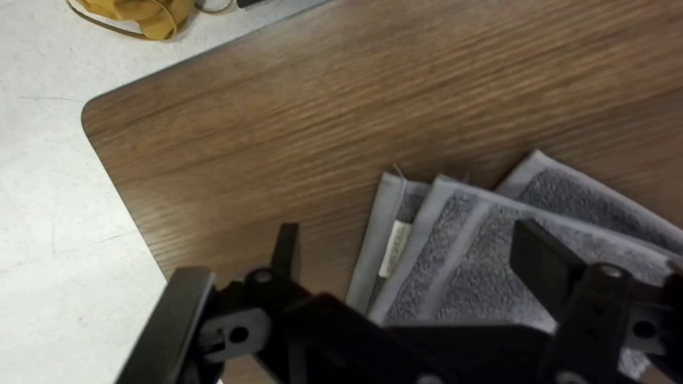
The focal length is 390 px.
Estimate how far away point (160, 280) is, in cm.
114.4
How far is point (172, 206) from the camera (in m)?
0.262
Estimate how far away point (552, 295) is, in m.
0.132
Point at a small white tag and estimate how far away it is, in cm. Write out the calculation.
Position in the image: (402, 228)
Endpoints: (386, 277), (403, 223)
Apparent size = √((403 - 386)² + (277 - 223)²) = 57 px
Actual size ≈ 3.6 cm
Depth = focal length × actual size / apparent size = 390 × 3.6 / 57 = 24.6 cm
